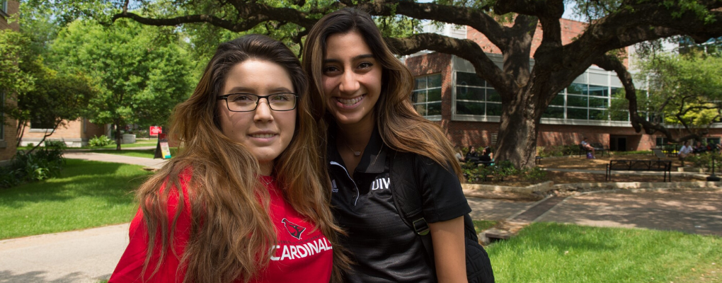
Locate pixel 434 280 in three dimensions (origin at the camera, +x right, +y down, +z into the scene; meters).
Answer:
(0.29, 0.54, 1.80)

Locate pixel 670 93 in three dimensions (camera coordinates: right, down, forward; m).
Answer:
(18.07, -2.83, 26.80)

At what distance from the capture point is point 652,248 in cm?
570

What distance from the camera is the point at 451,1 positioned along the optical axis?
16.5m

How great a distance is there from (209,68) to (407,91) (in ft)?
2.73

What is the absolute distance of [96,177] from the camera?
14.8 metres

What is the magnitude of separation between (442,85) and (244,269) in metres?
25.7

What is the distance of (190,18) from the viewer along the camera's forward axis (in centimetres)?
1268

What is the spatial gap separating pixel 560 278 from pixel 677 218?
567cm

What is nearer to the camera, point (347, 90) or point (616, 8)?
point (347, 90)

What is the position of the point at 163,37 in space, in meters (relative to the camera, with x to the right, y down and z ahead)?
(-6.60, -3.46, 15.31)

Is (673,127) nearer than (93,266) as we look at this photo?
No

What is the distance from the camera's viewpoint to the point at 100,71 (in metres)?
27.9

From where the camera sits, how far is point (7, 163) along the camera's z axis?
47.2 feet

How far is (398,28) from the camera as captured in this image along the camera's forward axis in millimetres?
15734

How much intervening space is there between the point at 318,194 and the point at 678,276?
4.58 m

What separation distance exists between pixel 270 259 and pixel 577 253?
4962 mm

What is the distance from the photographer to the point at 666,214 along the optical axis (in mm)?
9125

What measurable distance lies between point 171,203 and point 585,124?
1330 inches

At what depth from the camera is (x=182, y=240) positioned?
1.38 metres

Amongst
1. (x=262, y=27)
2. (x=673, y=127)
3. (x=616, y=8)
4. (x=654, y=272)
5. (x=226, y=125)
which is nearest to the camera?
(x=226, y=125)

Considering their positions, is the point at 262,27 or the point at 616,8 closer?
the point at 616,8

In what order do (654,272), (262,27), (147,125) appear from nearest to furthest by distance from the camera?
1. (654,272)
2. (262,27)
3. (147,125)
